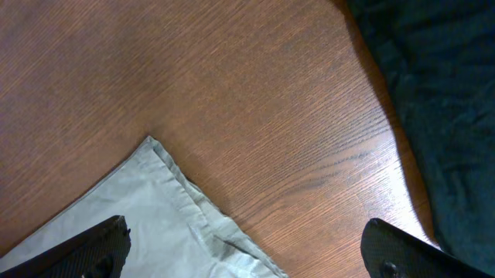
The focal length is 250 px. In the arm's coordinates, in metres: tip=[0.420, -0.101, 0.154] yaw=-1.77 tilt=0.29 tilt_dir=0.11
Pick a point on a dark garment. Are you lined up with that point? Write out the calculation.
Dark garment: pixel (428, 35)
Spot straight below the gripper: (260, 147)
Offset right in the picture ≈ 0.136 m
Offset up in the picture ≈ 0.100 m
Picture right, in the arm's axes = (cos(yaw), sin(yaw)) = (cos(-1.77), sin(-1.77)) = (-0.198, -0.980)
Picture up, in the arm's axes = (-sin(yaw), cos(yaw)) = (0.980, -0.198)
Move = offset right × picture right + offset up × picture up = 0.136 × (-0.198, -0.980) + 0.100 × (0.980, -0.198) = (0.071, -0.153) m
Target = tip + move = (0.420, -0.101) + (0.071, -0.153) = (0.491, -0.254) m
Length of the move = √(0.071² + (-0.153)²) = 0.169 m
Lined up (within 0.02 m)? 0.169 ≥ 0.02, so no
